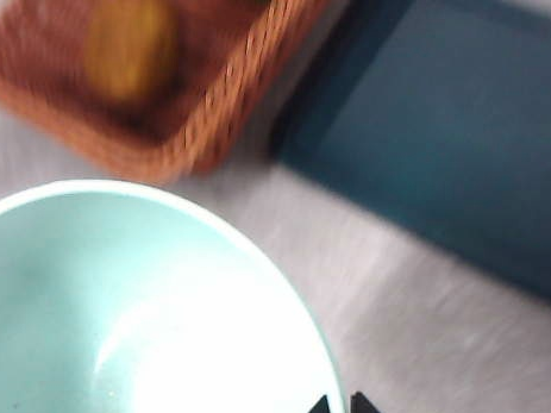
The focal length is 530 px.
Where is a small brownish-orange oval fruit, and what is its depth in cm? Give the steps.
Location: (131, 42)
Edges: (83, 55), (177, 55)
Apparent size = 177 - 83 = 94 px
Real size ≈ 5.8 cm
Depth = focal length * real size / apparent size = 530 * 5.8 / 94 = 32.7 cm
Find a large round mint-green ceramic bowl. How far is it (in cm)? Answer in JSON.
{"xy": [138, 357], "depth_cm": 16.8}
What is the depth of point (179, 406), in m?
0.167
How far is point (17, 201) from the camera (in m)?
0.125
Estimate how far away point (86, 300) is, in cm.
15.9
